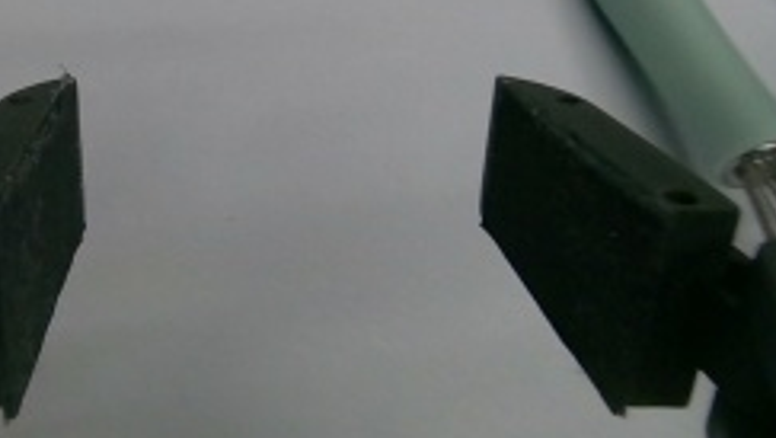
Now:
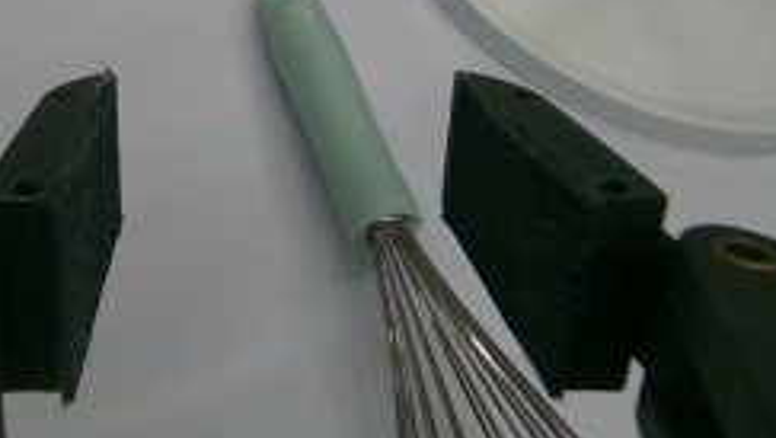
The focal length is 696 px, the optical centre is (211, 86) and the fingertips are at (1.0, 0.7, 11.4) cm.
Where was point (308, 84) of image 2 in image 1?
[644, 5]
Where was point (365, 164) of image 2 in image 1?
[731, 87]
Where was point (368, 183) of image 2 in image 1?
[738, 108]
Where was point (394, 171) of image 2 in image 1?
[767, 96]
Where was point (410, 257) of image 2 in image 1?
out of view
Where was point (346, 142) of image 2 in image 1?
[701, 65]
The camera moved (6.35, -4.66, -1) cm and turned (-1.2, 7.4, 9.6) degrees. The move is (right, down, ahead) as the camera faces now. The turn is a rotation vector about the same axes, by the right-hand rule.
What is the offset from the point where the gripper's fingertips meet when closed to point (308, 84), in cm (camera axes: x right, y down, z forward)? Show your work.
In image 1: (644, 5)
Lens distortion: small
Corrected for the turn = (644, 5) rotated by (1.2, -7.4, -9.6) degrees = (511, -63)
Shift in x = 511 - 308 = 203 px
Pixels from centre = 511 - 211 = 300 px
Depth = (focal length * move right - pixels from centre * move ahead) / shift = (696 * 6.35 - 300 * (-1)) / 203 = (4419.6 - (-300)) / 203 = 4719.6 / 203 = 23.2 cm
Right of the camera = (x - centre x) * depth / focal length = (308 - 211) * 23.2 / 696 = 3.2 cm
Down from the camera = (y - centre y) * depth / focal length = (84 - 86) * 23.2 / 696 = -0.1 cm
From the fingertips = (right, down, depth) - fingertips = (3.2, -0.1, 23.2) - (1.0, 0.7, 11.4) = (2.2, -0.8, 11.8) cm
Between the fingers? no
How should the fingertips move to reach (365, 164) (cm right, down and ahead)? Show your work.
In image 1: (731, 87)
Lens distortion: small
Corrected for the turn = (731, 87) rotated by (1.2, -7.4, -9.6) degrees = (596, 0)
Shift in x = 596 - 365 = 231 px
Pixels from centre = 596 - 211 = 385 px
Depth = (focal length * move right - pixels from centre * move ahead) / shift = (696 * 6.35 - 385 * (-1)) / 231 = (4419.6 - (-385)) / 231 = 4804.6 / 231 = 20.8 cm
Right of the camera = (x - centre x) * depth / focal length = (365 - 211) * 20.8 / 696 = 4.6 cm
Down from the camera = (y - centre y) * depth / focal length = (164 - 86) * 20.8 / 696 = 2.3 cm
From the fingertips = (right, down, depth) - fingertips = (4.6, 2.3, 20.8) - (1.0, 0.7, 11.4) = (3.6, 1.6, 9.4) cm
Between the fingers? no
